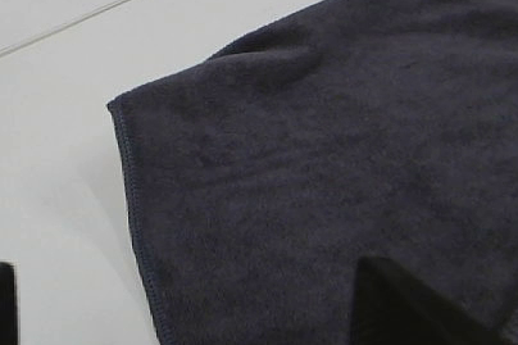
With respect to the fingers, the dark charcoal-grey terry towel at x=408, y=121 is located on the right.
